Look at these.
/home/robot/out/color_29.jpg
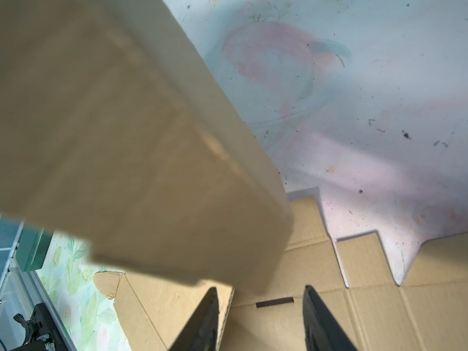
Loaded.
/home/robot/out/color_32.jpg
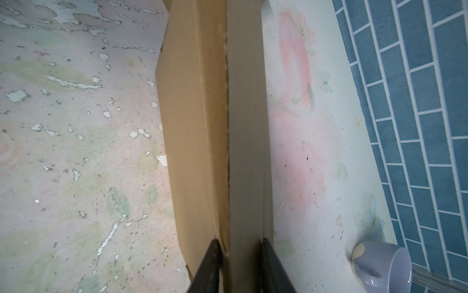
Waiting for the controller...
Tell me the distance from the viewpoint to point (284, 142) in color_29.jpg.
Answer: Around 221mm
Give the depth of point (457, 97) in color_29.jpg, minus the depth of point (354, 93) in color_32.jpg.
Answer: -278mm
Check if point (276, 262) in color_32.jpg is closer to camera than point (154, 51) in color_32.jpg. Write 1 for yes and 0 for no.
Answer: 1
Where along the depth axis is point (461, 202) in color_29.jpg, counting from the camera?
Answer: Around 132mm
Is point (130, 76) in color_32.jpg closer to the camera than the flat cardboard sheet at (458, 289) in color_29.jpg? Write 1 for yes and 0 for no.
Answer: 0
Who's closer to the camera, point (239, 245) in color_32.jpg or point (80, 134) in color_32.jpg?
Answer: Point (239, 245) in color_32.jpg
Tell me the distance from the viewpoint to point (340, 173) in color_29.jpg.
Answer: Around 183mm
